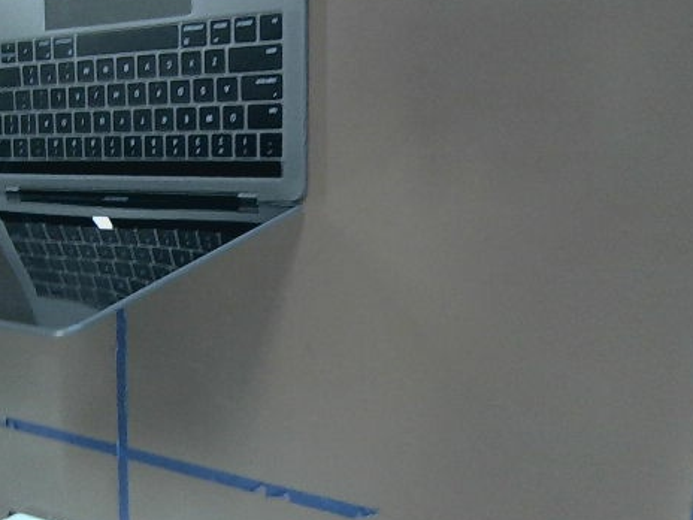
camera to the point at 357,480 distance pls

45.4 cm

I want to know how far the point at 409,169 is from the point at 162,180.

18.0 cm

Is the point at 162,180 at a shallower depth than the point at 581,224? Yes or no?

no

